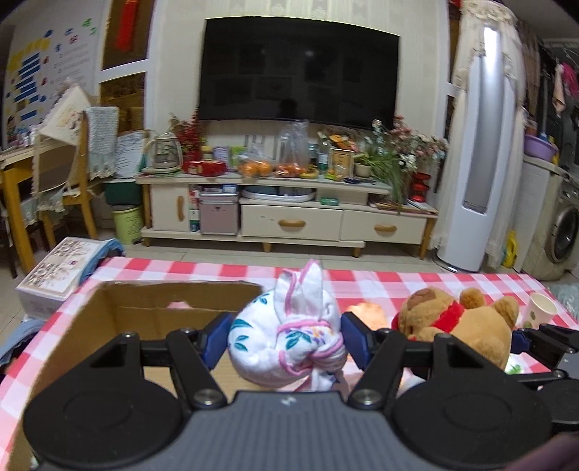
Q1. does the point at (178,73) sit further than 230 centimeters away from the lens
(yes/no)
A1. No.

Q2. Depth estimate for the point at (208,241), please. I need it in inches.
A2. Roughly 57.3 inches from the viewpoint.

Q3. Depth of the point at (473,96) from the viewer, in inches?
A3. Roughly 38.6 inches from the viewpoint.

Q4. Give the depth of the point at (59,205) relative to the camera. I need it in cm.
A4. Maybe 106.3 centimeters.

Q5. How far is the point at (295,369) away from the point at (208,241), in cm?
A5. My estimate is 142.2 centimeters.

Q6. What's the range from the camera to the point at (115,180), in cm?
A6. About 127.6 centimeters.

